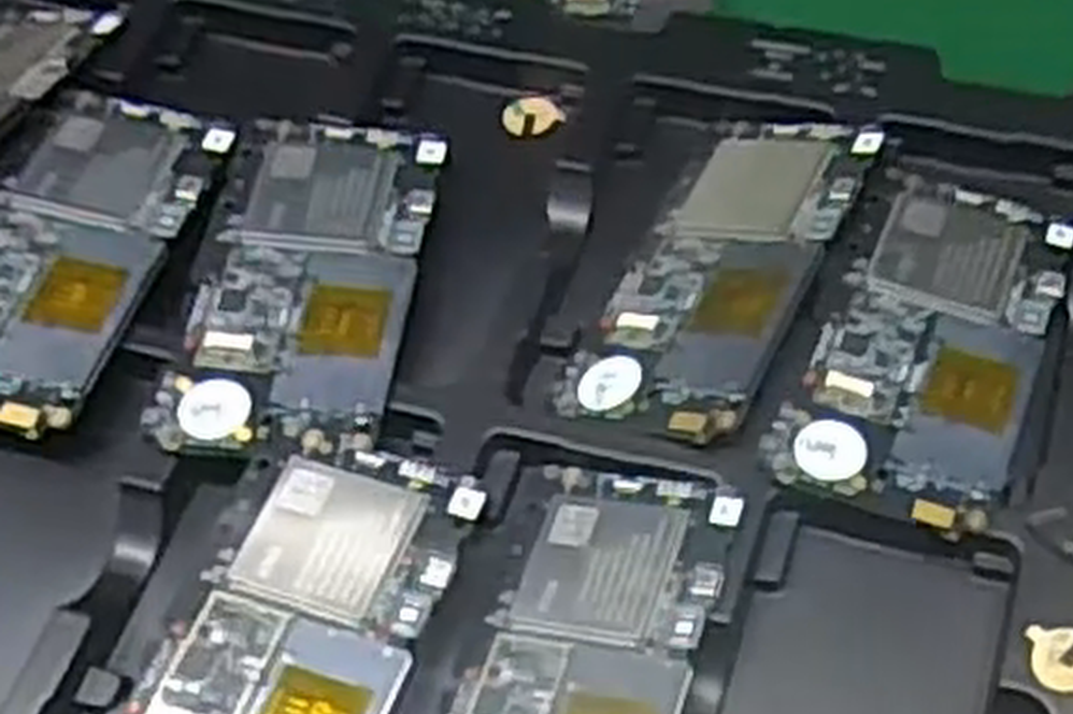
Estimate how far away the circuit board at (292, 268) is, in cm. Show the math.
Endpoints: (331, 125), (243, 452)
Actual size: about 10.3 cm
Size in the image = sqrt((331 - 243)^2 + (452 - 125)^2) = 339 px
Focal length: about 1440 px
Distance from the camera = focal length * actual size / size in the image = 1440 * 10.3 / 339 = 43.8 cm
